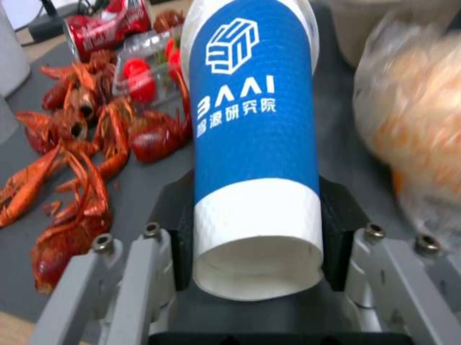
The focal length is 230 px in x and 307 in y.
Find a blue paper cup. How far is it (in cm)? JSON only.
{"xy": [254, 125], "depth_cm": 8.7}
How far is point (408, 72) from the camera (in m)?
0.118
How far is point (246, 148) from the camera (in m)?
0.085
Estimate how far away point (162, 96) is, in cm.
25.0
